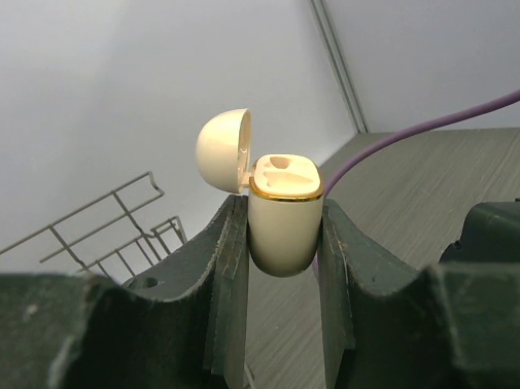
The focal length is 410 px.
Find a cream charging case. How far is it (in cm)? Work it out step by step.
Pixel: (284, 184)
Edge pixels: (224, 113), (312, 258)
Apparent size = √((312 − 224)² + (258 − 113)²) = 170 px
True size ≈ 5.1 cm
Depth = focal length × true size / apparent size = 410 × 5.1 / 170 = 12.3 cm
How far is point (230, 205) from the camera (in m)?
0.13
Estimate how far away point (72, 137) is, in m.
0.66
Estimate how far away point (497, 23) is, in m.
0.75
